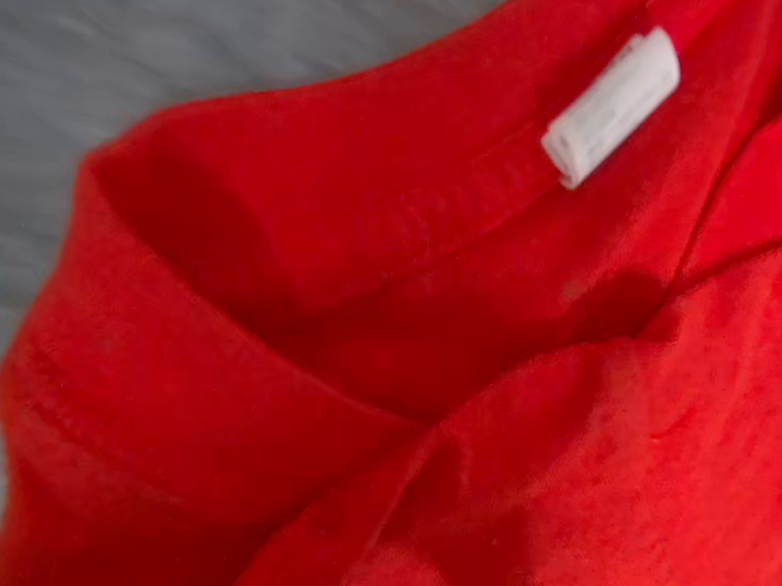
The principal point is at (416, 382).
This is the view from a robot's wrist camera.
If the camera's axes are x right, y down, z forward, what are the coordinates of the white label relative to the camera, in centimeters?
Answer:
(3.9, -4.7, 9.4)
